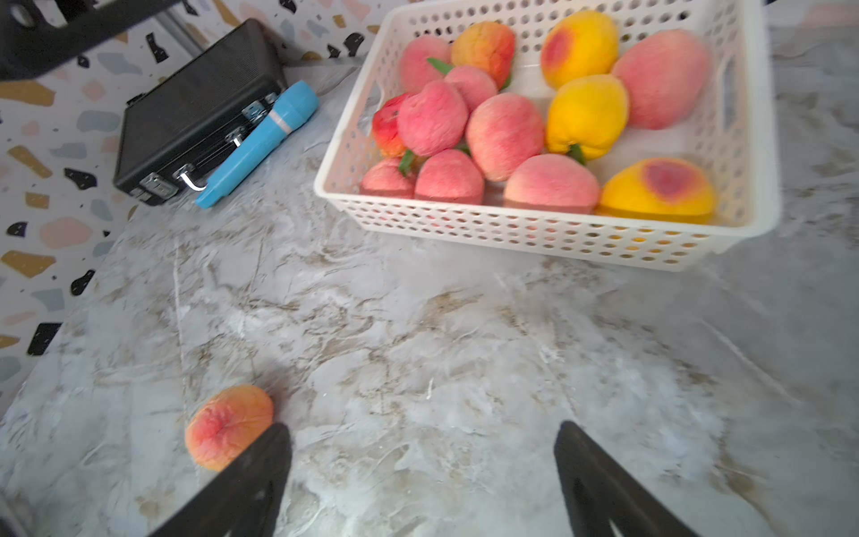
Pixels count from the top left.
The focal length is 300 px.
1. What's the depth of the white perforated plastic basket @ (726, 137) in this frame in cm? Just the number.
21.7
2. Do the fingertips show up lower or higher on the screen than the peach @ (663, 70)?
Lower.
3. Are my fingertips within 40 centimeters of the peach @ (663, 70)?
Yes.
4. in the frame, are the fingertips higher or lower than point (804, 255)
Lower.
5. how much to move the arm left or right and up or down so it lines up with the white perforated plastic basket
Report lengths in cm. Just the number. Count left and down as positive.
-21.7, -6.9
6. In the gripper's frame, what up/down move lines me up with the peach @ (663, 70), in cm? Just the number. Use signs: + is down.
-11.2
